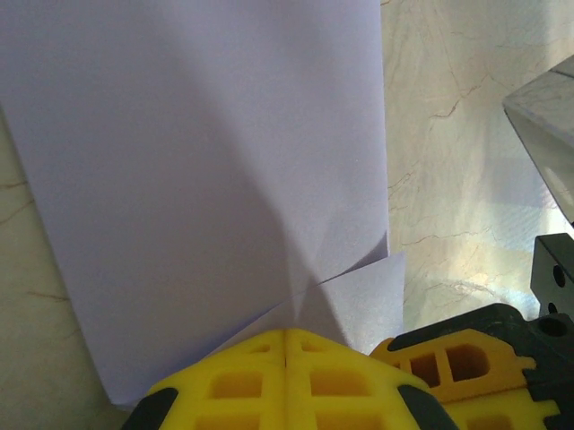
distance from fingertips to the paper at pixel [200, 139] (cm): 6
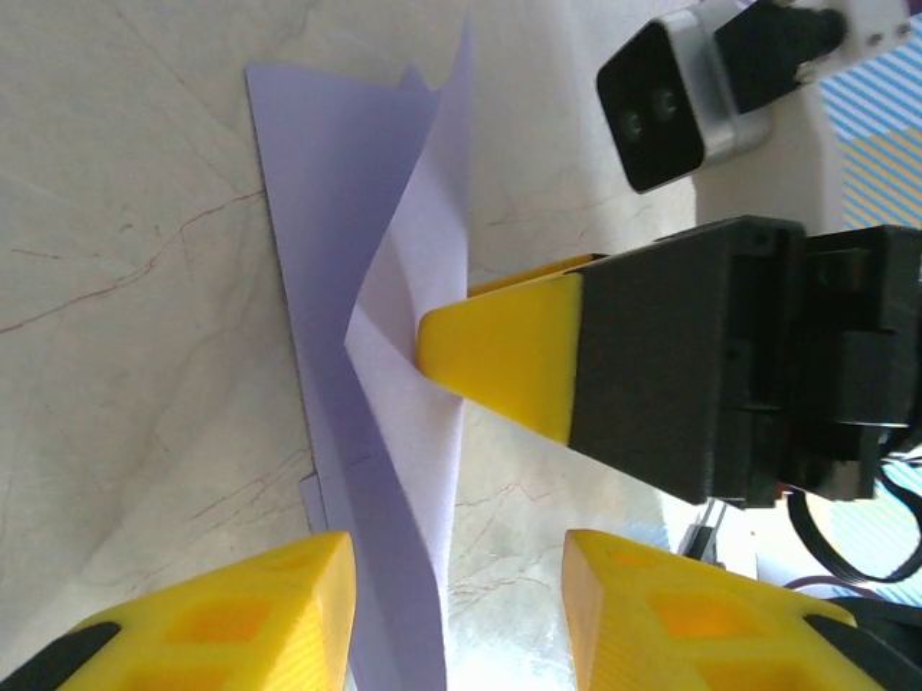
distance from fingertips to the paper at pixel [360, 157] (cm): 11
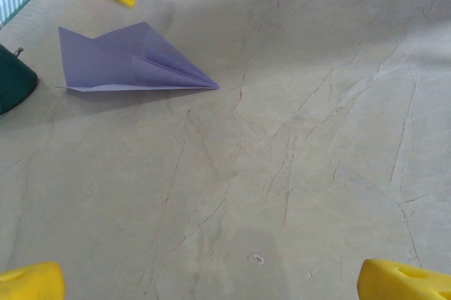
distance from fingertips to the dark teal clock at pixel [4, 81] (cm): 38
